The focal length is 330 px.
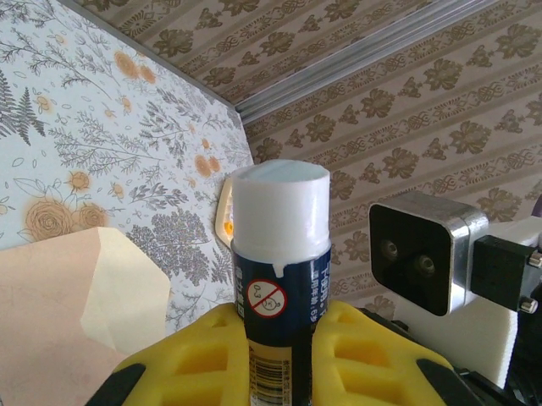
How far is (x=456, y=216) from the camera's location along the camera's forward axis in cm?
12.1

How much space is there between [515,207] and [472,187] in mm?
80

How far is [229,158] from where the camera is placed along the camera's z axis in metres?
0.648

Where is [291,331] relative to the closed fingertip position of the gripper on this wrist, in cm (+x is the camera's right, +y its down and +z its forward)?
(0.2, -0.4, -1.7)

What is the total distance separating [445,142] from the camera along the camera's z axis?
25.89 inches

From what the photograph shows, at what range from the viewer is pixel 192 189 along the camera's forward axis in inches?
19.56

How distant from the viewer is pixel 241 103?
0.808 m

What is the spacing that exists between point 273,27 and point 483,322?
597mm

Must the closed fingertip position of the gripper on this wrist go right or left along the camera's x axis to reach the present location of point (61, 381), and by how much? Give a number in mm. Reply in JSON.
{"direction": "left", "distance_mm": 164}

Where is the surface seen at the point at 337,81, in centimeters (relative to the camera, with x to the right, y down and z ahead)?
(14.5, -27.9, 75.3)

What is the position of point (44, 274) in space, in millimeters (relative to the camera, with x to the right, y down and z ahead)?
(-185, 57, 264)

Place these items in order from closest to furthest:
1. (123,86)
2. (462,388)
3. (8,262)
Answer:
(462,388)
(8,262)
(123,86)

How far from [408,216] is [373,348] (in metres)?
0.072

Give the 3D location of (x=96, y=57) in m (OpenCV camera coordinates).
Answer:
(-0.220, -0.181, 0.406)

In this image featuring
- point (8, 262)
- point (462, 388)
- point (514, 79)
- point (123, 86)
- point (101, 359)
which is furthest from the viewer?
point (514, 79)

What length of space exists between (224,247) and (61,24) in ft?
1.161

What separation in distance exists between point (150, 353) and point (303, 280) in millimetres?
36

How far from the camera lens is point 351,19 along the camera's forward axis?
2.075ft

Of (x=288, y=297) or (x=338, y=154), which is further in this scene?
(x=338, y=154)

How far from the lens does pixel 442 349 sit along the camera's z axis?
0.149 meters

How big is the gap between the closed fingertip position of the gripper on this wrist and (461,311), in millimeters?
90

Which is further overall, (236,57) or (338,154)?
(338,154)

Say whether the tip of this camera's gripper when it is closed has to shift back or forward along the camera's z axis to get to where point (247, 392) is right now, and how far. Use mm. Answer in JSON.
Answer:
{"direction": "back", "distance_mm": 34}

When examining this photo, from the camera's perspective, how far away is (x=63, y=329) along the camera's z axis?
0.263m

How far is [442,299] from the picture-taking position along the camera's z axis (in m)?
0.126

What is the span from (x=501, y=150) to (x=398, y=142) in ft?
0.614
